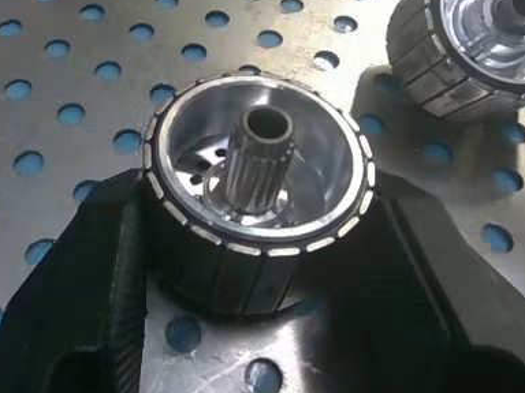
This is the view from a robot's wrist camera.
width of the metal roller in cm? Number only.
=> 3.7
